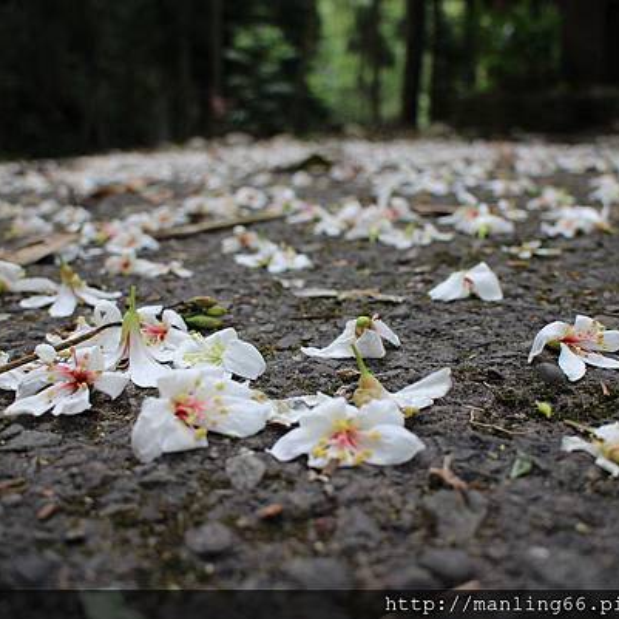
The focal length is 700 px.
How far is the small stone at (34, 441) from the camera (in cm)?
24.4
